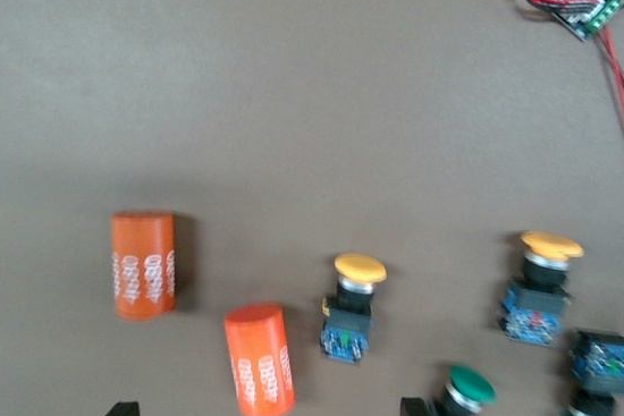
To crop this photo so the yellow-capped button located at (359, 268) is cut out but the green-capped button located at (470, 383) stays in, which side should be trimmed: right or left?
Left
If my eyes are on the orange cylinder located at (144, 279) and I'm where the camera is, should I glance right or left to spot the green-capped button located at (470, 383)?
Right
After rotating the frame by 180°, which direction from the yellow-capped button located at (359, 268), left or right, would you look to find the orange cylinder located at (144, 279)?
Right
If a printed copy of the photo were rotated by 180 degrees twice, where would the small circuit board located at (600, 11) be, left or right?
Right
